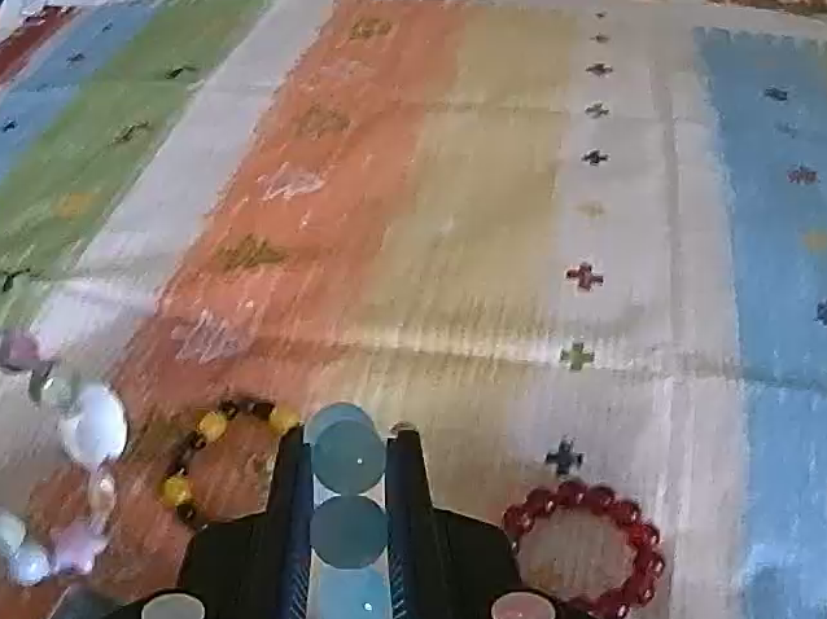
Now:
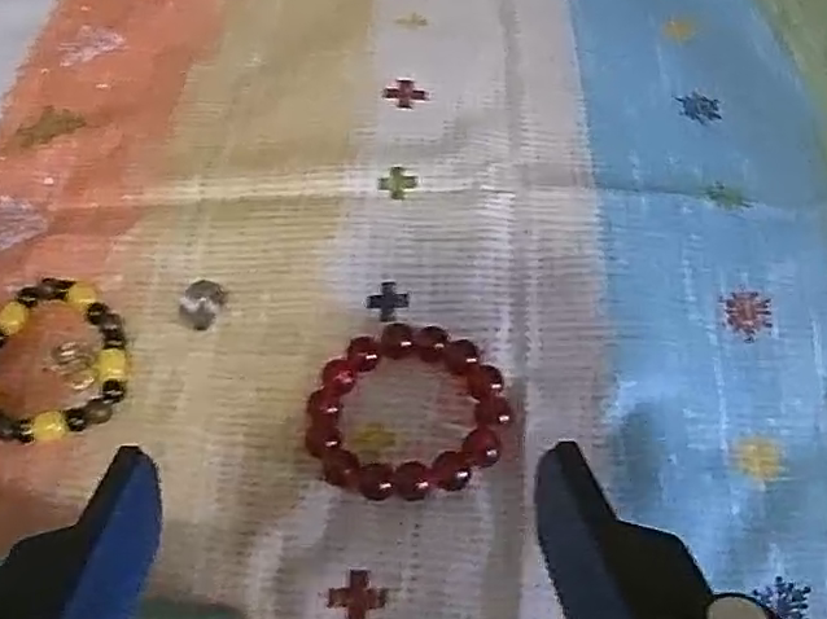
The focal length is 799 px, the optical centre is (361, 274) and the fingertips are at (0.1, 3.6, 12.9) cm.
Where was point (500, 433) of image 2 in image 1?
[654, 580]
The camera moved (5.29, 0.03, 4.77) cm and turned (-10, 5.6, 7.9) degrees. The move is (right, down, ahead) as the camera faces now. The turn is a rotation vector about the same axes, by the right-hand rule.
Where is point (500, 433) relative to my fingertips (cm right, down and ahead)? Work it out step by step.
Match in image 1: (654, 580)
Lens distortion: too large to triangulate
Depth by eye ≈ 27.3 cm
Right of the camera ≈ 4.9 cm
Down from the camera ≈ 5.6 cm
Offset = (right, down, depth) − fingertips = (4.9, 5.6, 27.3) − (0.1, 3.6, 12.9) = (4.8, 2.0, 14.4) cm
Is that point where the fingertips would close? no
